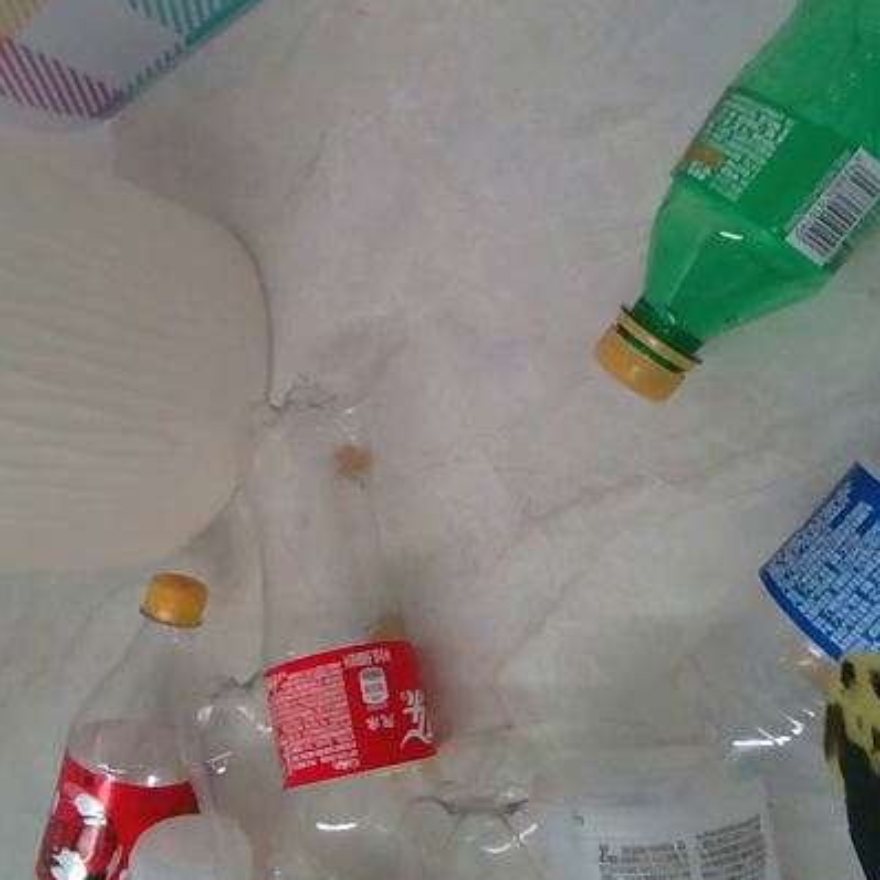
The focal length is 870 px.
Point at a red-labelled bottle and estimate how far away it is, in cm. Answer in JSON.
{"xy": [124, 781], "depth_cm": 41.2}
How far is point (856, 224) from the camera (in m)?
0.251
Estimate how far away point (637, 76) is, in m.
0.350
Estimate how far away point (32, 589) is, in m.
0.616
